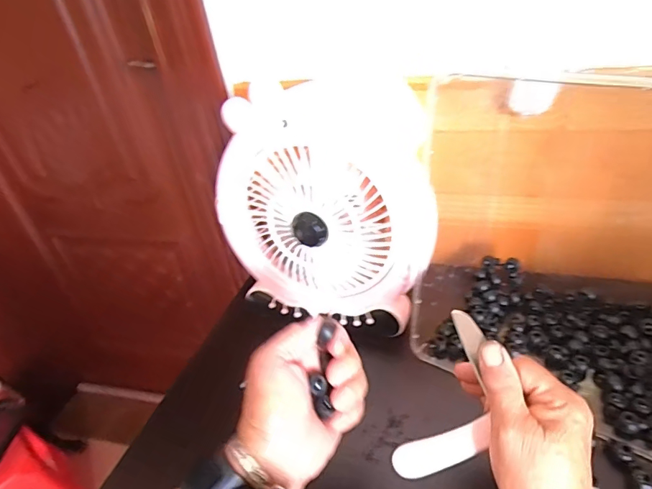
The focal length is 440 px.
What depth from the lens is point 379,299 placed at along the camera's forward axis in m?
0.485

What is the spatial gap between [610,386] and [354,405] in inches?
10.31

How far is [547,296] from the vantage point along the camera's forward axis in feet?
1.636

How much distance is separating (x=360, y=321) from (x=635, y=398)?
274 mm

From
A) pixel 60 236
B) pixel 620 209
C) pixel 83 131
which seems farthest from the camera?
pixel 60 236

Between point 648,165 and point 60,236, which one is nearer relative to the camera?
point 648,165

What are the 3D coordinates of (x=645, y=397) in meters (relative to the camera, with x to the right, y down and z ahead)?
(0.292, 0.140, 0.387)

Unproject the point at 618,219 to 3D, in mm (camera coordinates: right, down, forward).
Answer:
(346, -29, 502)

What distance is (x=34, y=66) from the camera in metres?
1.130

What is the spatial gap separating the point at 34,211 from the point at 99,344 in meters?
0.593

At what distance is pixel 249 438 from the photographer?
28.1 cm

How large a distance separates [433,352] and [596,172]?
27.4 cm

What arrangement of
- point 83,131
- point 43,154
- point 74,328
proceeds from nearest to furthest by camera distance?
point 83,131 → point 43,154 → point 74,328

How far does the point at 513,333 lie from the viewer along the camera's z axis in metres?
0.471

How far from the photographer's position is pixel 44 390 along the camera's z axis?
145.6 cm

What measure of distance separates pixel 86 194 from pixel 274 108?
30.36 inches

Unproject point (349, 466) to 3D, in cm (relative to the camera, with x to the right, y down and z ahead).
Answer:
(2.1, 20.0, 39.5)

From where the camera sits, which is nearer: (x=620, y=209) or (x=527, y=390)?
(x=527, y=390)

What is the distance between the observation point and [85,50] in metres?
0.766

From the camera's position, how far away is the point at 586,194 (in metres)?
0.498

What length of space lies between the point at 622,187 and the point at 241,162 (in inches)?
16.93

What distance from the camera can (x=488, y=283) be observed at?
52.1cm

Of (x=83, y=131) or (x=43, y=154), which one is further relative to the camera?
(x=43, y=154)
